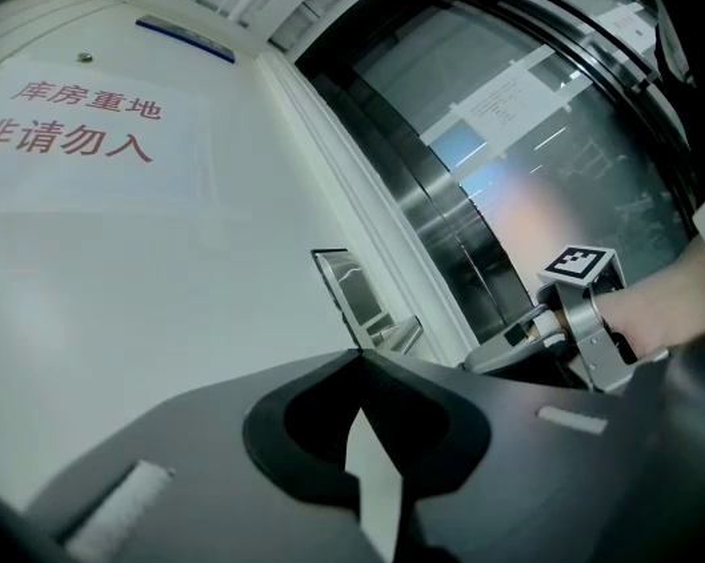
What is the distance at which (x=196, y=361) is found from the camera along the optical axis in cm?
10.1

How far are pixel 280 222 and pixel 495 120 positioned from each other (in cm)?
76.0

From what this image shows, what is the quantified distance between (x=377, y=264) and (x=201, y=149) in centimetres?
26.5

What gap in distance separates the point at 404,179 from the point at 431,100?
39.1cm

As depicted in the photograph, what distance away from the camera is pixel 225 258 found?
14.5 centimetres

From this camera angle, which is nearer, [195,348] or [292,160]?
[195,348]

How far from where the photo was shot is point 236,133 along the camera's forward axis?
21.7 centimetres

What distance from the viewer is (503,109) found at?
42.0 cm

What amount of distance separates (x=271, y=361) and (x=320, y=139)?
0.405 m

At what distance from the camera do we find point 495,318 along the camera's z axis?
56.4cm

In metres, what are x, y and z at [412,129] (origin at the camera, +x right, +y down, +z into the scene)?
(0.225, -0.572, 0.612)

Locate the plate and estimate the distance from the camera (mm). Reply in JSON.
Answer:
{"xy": [355, 296], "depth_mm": 242}

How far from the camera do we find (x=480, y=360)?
7.00 inches

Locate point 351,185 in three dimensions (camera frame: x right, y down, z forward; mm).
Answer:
(-3, -168, 327)

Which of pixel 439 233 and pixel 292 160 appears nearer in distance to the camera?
pixel 292 160

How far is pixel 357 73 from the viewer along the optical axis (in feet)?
2.257

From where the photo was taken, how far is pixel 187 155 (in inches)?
5.76

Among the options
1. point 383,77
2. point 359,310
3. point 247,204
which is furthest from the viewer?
point 383,77
